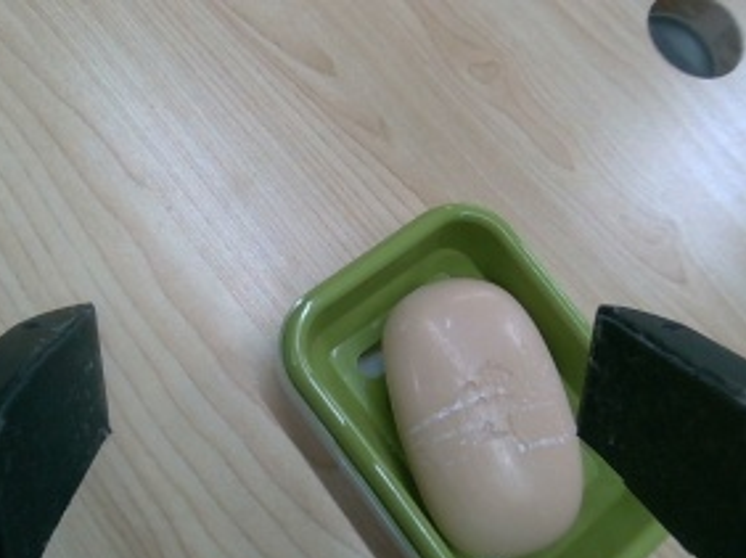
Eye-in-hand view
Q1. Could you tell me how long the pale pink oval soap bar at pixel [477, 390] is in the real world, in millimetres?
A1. Estimated 89 mm.

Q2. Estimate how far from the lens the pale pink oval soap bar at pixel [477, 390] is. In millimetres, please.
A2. Estimated at 181 mm.

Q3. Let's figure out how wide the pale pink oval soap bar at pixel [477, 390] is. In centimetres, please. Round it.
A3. About 5 cm, judging by the image.

